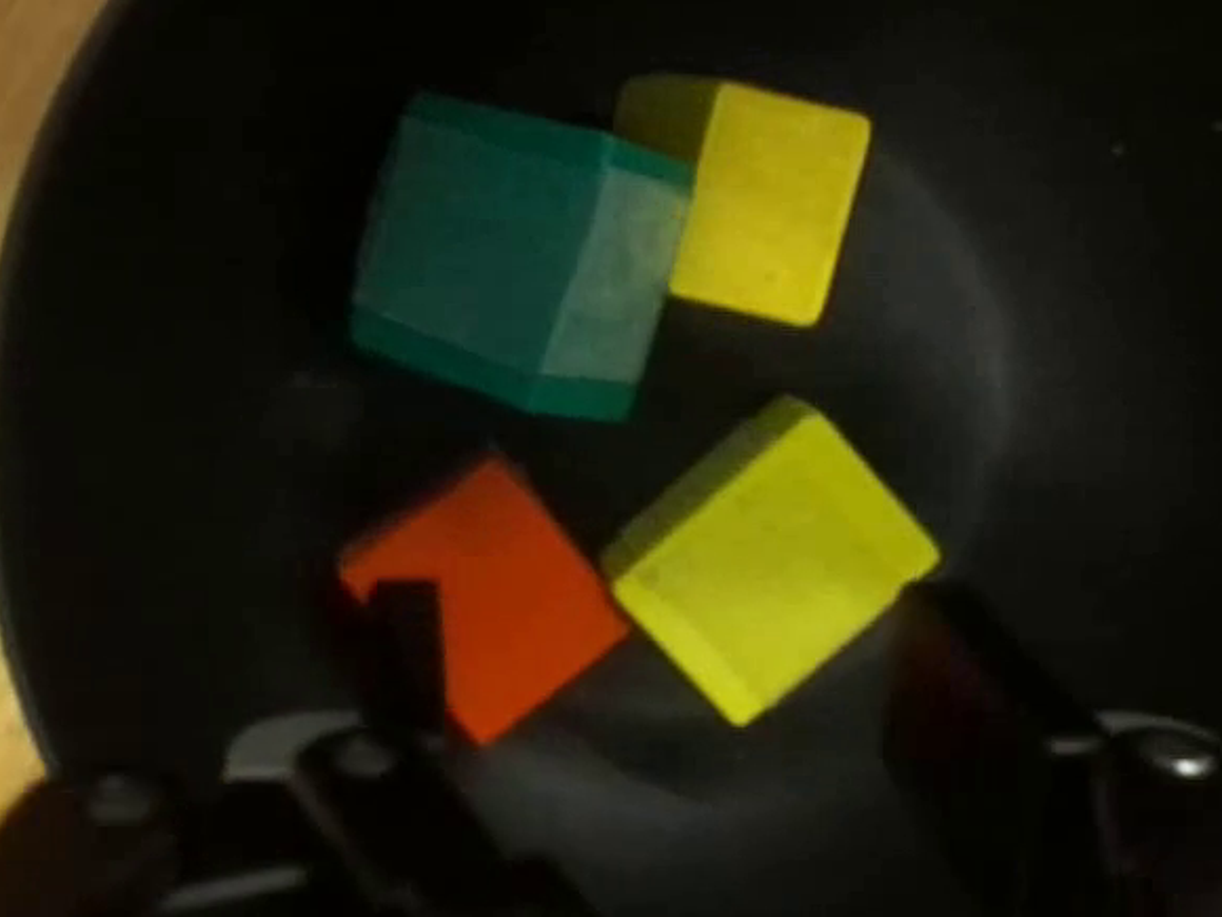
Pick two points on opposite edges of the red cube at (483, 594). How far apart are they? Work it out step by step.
Physical size ≈ 3.2 cm
Edges: (413, 506), (560, 690)
Size in the image = √((560 − 413)² + (690 − 506)²) = 236 px
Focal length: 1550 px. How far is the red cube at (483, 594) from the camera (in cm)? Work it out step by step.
Distance = focal length × physical size / size in the image = 1550 × 3.2 / 236 = 21.0 cm
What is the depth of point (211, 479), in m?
0.20
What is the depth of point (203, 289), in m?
0.19
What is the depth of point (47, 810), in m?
0.11
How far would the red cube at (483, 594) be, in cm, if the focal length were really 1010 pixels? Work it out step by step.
Distance = focal length × physical size / size in the image = 1010 × 3.2 / 236 = 13.7 cm
